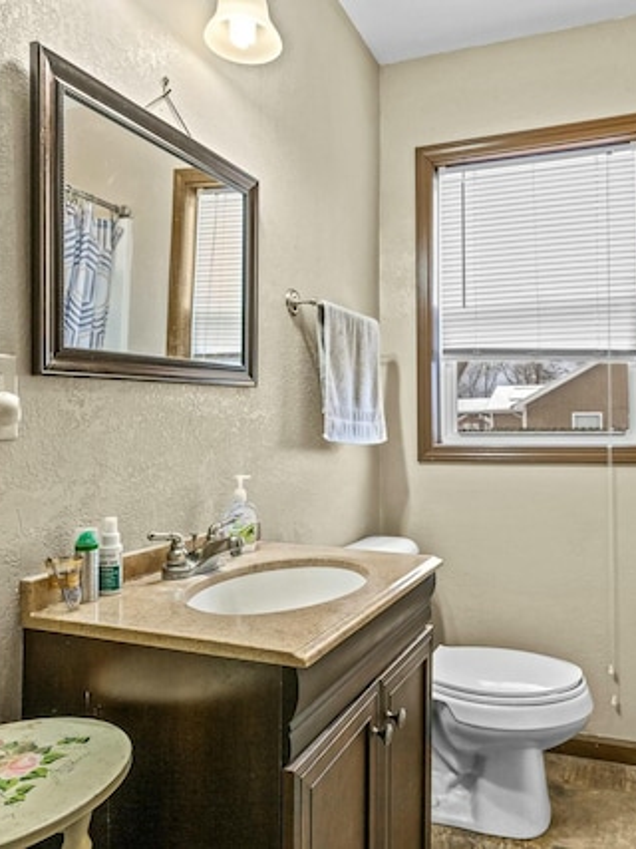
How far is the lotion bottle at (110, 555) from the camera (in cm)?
109.5
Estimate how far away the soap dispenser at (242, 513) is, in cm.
145.9
